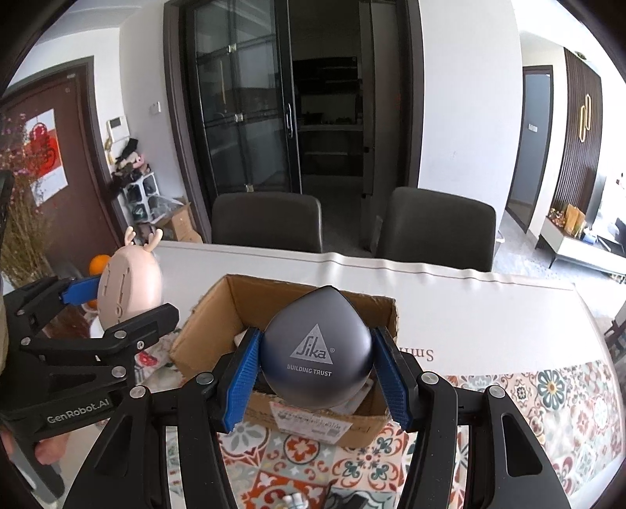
Q: Work out whether the point at <241, 450> or the pink gadget near <129, 282> is the more distant one. Tell me briefly.
A: The point at <241, 450>, by depth.
Q: what depth is the point at <513, 319> at
Answer in a sentence.
A: The depth is 39.4 cm.
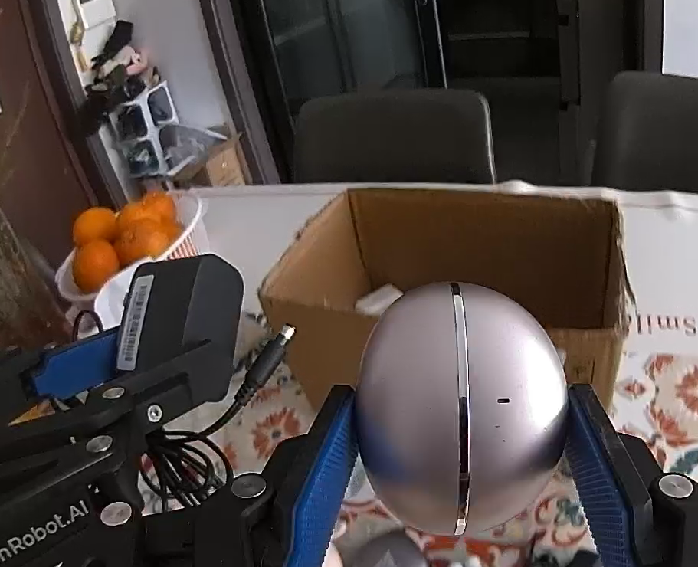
Q: Work out whether the box near <485, 222> or the point at <131, 410> is the more distant one. Tell me briefly.
A: The box near <485, 222>, by depth.
Q: what depth is the point at <496, 45> at
Answer in a sentence.
A: The depth is 293.1 cm.
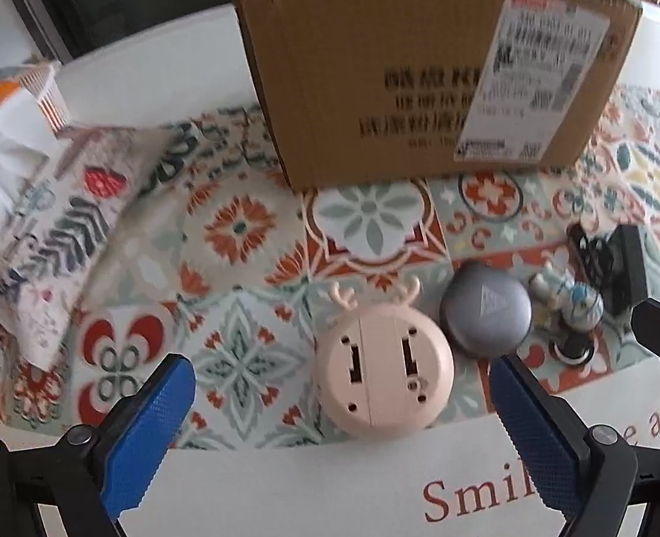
Q: Work out whether the open cardboard box near <437, 60> or the floral tissue pouch near <56, 218> is the more distant one. Tell me briefly.
A: The floral tissue pouch, by depth.
Q: what depth is the point at <51, 108> at
Answer in a sentence.
A: The depth is 32.3 cm.
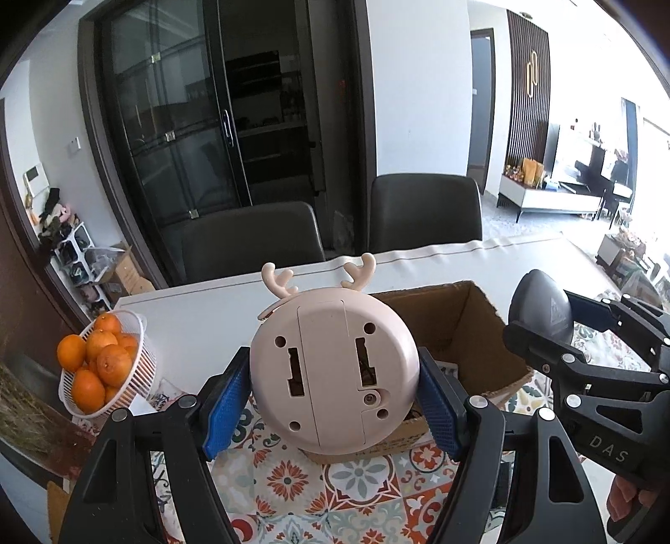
Q: Work out whether the open cardboard box near <473, 335> or the round pink deer-antler gadget near <335, 373> is the more distant one. Tell me briefly.
A: The open cardboard box, by depth.
Q: what depth is the patterned tile cloth near <293, 481> at
Answer in a sentence.
A: The depth is 26.0 cm.
